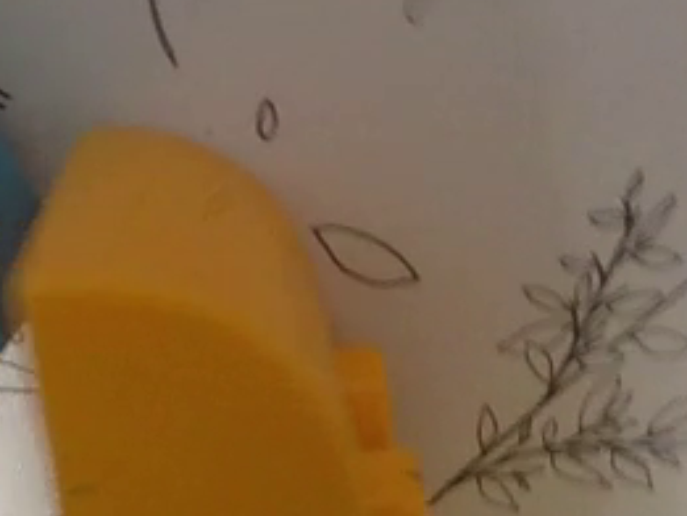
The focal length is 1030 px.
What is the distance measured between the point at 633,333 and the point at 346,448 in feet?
0.131

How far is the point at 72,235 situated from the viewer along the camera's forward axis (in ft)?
0.207

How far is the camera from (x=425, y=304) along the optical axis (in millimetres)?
93

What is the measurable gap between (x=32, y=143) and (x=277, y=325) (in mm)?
36

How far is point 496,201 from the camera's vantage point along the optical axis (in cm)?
8.9

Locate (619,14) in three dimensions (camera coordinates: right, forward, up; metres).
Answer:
(0.022, 0.083, 0.019)

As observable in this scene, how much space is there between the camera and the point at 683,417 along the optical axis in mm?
98

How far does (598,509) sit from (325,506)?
4.6cm

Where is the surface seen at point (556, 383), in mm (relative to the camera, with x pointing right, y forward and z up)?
(19, 96, -11)

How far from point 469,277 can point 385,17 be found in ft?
0.079

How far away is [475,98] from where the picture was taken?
8.6 centimetres

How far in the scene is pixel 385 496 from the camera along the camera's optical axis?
0.075 metres

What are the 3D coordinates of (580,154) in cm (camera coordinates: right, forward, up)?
(2.0, 8.8, 0.9)

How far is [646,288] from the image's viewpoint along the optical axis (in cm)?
9.3

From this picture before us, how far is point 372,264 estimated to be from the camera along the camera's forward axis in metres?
0.091

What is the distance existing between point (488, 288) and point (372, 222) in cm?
1.2

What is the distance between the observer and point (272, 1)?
82 millimetres

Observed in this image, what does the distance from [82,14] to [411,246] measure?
34 millimetres
